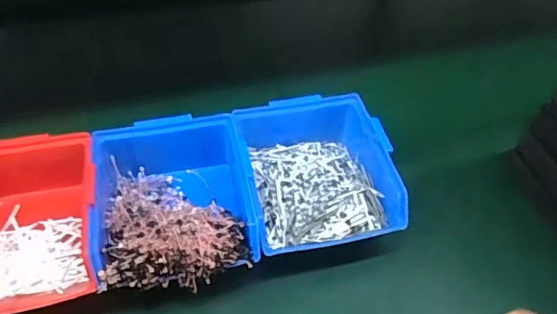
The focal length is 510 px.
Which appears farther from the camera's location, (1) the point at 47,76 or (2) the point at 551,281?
(1) the point at 47,76

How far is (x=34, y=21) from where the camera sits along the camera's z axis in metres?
1.183

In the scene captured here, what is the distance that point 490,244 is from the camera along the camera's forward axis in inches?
18.70

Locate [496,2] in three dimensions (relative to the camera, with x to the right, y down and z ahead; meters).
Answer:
(0.427, -0.303, 1.003)

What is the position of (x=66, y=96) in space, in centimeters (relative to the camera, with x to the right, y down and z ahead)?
(-54.0, -15.3, 129.9)

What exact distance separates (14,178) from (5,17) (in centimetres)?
84.9

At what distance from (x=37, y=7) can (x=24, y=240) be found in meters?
0.914

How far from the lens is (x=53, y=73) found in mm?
1262

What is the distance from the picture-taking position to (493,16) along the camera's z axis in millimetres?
1015

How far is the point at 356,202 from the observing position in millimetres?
444

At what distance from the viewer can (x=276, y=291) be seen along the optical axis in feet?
1.375

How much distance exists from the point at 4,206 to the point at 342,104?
31.8cm

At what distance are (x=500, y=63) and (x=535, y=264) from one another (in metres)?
0.417

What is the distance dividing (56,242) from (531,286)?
0.414 meters

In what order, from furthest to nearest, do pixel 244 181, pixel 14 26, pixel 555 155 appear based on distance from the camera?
pixel 14 26 > pixel 555 155 > pixel 244 181

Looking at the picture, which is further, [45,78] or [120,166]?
[45,78]

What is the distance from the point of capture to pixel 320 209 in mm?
428

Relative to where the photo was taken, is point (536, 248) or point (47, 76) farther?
point (47, 76)

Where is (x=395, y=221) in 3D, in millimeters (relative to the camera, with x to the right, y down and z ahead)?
(96, 53, 419)

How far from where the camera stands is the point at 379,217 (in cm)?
43.6

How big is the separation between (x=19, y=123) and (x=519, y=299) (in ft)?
4.080

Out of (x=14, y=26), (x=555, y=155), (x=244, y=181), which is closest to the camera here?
(x=244, y=181)

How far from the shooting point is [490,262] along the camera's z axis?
469mm
